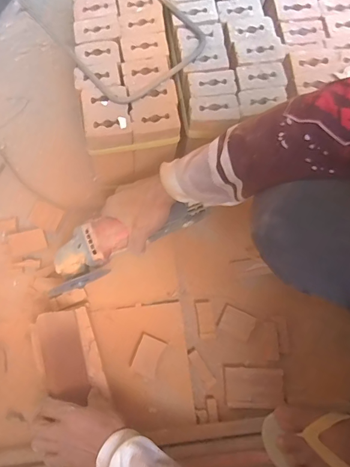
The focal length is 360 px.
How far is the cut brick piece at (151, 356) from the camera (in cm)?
61.0
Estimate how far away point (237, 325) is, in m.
0.624
